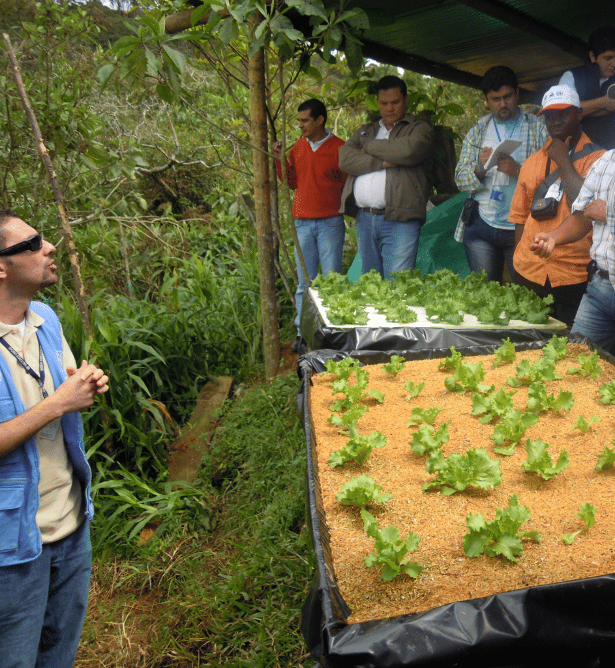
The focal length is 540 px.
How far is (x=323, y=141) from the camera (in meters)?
4.59

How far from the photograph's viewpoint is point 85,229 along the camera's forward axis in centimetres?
668

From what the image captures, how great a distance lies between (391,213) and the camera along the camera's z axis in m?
4.08

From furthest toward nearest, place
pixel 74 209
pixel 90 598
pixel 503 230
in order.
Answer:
pixel 74 209
pixel 503 230
pixel 90 598

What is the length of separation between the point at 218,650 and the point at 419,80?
6206 mm

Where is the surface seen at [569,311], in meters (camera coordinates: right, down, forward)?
(1.55, -0.13, 3.23)

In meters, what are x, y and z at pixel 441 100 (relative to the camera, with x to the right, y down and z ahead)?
(1.73, -3.03, 7.07)

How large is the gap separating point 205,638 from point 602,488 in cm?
188

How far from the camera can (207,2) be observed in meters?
3.00

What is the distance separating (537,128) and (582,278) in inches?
48.0

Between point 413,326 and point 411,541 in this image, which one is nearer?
point 411,541

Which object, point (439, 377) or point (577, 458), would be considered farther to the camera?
point (439, 377)

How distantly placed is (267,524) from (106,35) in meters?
12.5

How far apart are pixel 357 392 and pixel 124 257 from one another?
4.25 m

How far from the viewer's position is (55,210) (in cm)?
502

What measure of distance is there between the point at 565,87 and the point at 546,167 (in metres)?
0.40

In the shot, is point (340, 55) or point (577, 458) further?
point (340, 55)

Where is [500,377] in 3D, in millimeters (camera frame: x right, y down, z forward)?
(874, 196, 2467)

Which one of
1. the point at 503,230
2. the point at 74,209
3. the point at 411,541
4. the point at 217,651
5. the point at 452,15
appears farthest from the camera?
the point at 74,209

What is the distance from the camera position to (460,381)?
2.38 meters

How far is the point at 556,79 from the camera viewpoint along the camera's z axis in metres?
5.64

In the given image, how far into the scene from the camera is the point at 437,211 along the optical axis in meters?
4.90

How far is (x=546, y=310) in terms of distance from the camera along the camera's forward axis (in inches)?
119
